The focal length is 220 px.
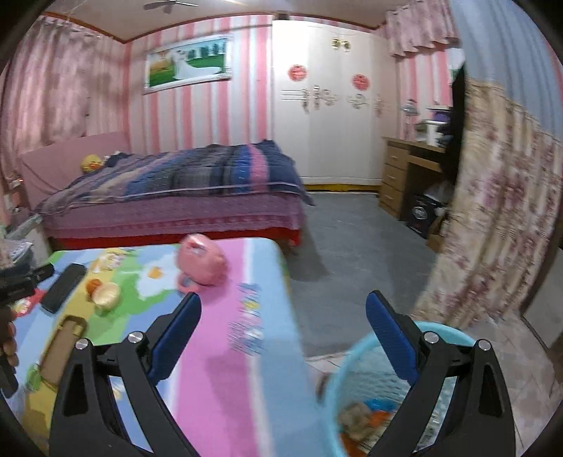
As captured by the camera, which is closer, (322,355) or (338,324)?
(322,355)

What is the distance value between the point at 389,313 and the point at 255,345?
0.216 m

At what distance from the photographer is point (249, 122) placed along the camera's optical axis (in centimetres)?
266.6

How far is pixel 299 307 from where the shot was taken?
95.9 cm

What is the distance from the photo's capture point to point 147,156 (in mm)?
2396

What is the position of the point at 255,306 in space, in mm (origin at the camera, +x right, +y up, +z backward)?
(-40, -115, -314)

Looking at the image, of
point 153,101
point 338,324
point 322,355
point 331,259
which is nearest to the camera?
point 322,355

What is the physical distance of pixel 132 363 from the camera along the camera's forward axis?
0.049 metres

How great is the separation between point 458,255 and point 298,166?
2.101 m

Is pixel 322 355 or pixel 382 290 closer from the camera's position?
pixel 322 355

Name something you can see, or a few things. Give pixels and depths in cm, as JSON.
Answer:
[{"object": "turquoise basket", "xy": [352, 372], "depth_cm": 22.1}]

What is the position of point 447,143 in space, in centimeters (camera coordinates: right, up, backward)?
(107.2, 56.5, -102.4)

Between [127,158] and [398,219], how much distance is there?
325.4 cm

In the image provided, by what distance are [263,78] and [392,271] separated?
2758 mm

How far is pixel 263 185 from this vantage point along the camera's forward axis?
1.044 m

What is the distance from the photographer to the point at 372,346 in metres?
0.235

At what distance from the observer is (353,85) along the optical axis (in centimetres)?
201.9

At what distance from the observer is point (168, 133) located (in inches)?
101.04
